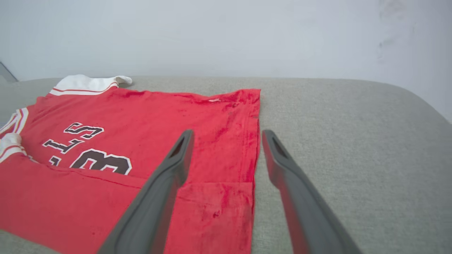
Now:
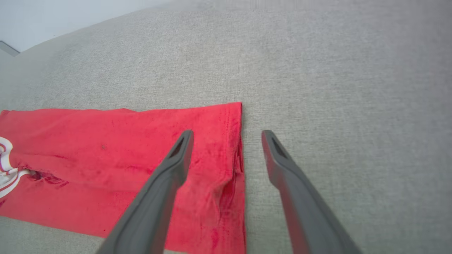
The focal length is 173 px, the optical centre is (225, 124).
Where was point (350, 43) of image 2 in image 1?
[363, 162]
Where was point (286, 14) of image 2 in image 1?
[297, 118]
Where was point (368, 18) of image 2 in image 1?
[376, 137]
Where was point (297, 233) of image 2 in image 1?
on the gripper
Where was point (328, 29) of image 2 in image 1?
[339, 142]
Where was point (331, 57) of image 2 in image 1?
[346, 176]
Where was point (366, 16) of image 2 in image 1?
[373, 135]
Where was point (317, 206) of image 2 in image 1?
on the gripper
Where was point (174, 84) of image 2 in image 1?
hidden
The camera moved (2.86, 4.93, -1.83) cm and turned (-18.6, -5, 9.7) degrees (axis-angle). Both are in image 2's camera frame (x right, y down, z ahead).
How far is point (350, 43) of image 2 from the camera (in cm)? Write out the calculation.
Match in image 1: (363, 162)
Lens distortion: small
With the camera's turn undone = (363, 162) rotated by (18.6, 5, -9.7) degrees = (390, 79)
Parallax in x = 390 - 350 = 40 px
Pixels from centre = 390 - 225 = 165 px
Depth = (focal length × move right - pixels from centre × move ahead) / parallax = (173 × 2.86 - 165 × (-1.83)) / 40 = (494.78 - (-301.95)) / 40 = 796.73 / 40 = 19.9 cm
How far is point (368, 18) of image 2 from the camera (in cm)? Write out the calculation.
Match in image 1: (376, 137)
Lens distortion: too large to triangulate
Depth ≈ 21.0 cm
